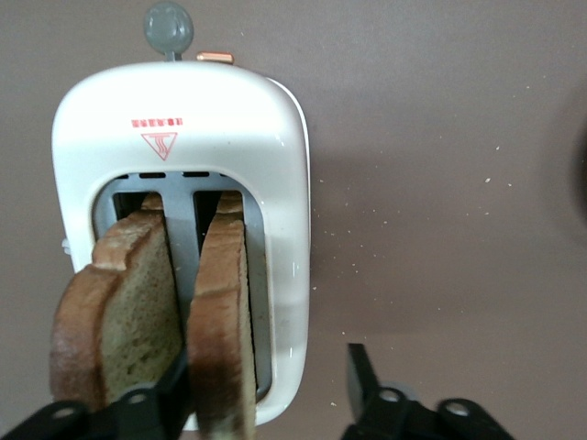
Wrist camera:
I want to know how far the point at x=405, y=414 is from the camera. Measure in inches. A rough figure will do. About 4 inches.
I want to know how far the point at x=238, y=28 is from the camera. Measure in inches. A rough figure will do. About 12 inches.
I want to know how far the point at x=326, y=16 is from the camera. Measure in inches. A rough figure will do. About 12 inches.
